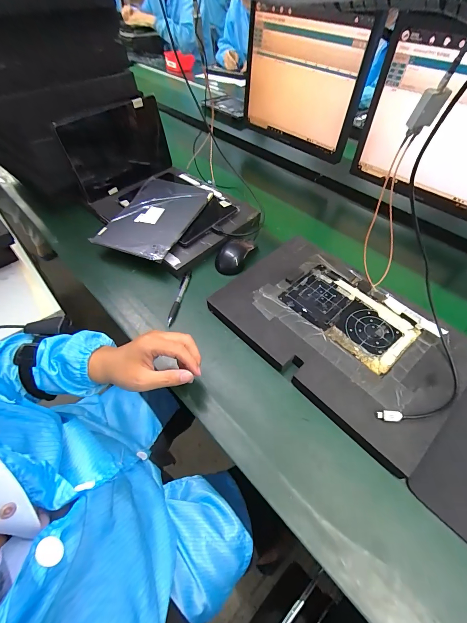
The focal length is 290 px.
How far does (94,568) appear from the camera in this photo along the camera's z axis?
0.911 ft

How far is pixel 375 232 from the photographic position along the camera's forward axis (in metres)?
0.745

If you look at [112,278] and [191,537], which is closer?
[191,537]

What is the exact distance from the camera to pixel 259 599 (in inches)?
27.30

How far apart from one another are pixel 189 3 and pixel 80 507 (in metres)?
2.237

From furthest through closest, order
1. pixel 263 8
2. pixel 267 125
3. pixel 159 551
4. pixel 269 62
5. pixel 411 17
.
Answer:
pixel 267 125 > pixel 269 62 > pixel 263 8 > pixel 411 17 > pixel 159 551

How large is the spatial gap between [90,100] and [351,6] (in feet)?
1.593

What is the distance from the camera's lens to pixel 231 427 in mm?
414

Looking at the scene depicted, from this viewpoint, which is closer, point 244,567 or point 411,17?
point 244,567

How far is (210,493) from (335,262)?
1.606ft

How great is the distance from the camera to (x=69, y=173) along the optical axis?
60.4cm

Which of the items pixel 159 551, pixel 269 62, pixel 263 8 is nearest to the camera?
pixel 159 551

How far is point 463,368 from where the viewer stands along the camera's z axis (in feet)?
1.411

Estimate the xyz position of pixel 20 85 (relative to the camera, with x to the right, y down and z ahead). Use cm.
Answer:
(-38.0, -40.4, 51.1)

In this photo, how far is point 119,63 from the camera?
0.582 metres

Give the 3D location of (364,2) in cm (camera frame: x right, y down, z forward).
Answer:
(17.2, -40.4, 37.4)

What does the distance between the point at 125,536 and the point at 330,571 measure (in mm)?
236

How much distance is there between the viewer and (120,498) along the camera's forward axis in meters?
0.362

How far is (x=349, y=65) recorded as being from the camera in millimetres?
639

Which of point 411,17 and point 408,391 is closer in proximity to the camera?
point 408,391

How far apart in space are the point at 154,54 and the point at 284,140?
1169 millimetres

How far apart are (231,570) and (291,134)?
40.04 inches

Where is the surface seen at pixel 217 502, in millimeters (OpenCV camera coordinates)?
(-28, 330, 495)
